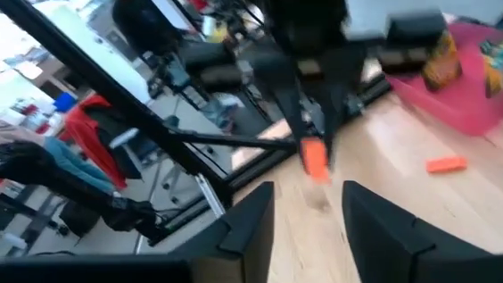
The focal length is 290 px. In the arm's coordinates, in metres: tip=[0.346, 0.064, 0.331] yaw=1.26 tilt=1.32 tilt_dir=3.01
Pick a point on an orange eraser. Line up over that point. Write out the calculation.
Orange eraser: pixel (455, 163)
Going straight down, the gripper lands: below the picture
Offset right in the picture ~ 0.090 m
Offset up in the picture ~ 0.272 m
Picture right, in the arm's axes = (cos(yaw), sin(yaw)) = (cos(1.26), sin(1.26)) = (0.306, 0.952)
Picture up, in the arm's axes = (-sin(yaw), cos(yaw)) = (-0.952, 0.306)
Move = offset right * picture right + offset up * picture up = 0.090 * (0.306, 0.952) + 0.272 * (-0.952, 0.306) = (-0.231, 0.169) m
Target = tip + move = (0.346, 0.064) + (-0.231, 0.169) = (0.115, 0.233) m
Distance to move = sqrt((-0.231)**2 + 0.169**2) = 0.286 m
Already lined up (within 0.02 m)? 0.286 >= 0.02, so no
